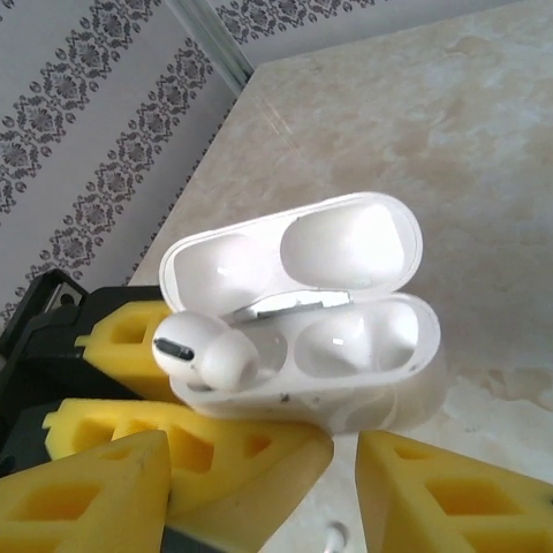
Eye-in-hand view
### Would a person carrying the lid over to the earbud have to move it toward the right or the left side of the photo?
Left.

### robot gripper, avoid the earbud: which vertical image direction?
Down.

### Which way along the image's horizontal axis does the earbud need to go to meet the charging case at (358,365)? Reply with left or right.
Right.

### For the gripper to move toward the charging case at (358,365), is the correct image-space direction up or down?
Up.

### For reaching the lid, does the earbud go up or down in the picture?
Up.

